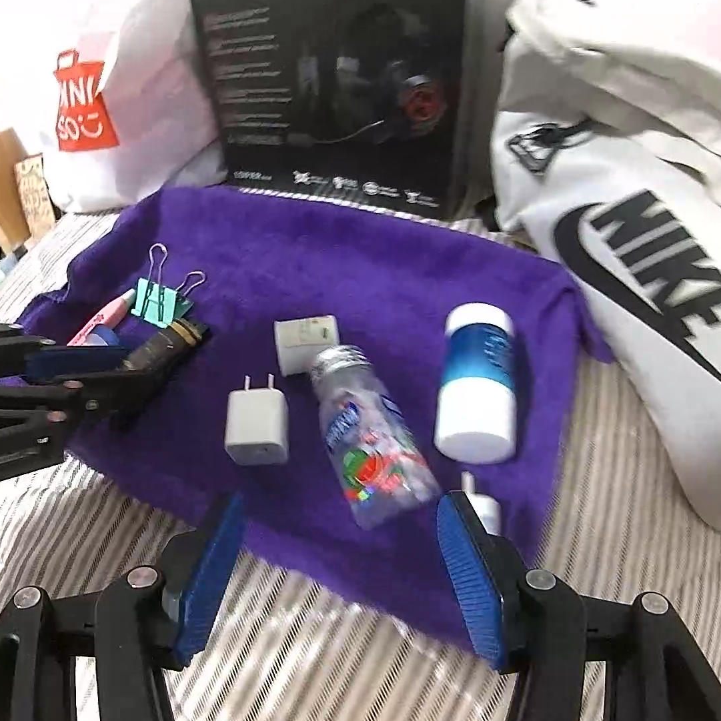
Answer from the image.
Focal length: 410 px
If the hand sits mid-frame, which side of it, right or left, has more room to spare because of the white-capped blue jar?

left

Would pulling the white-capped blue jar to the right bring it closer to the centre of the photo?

no

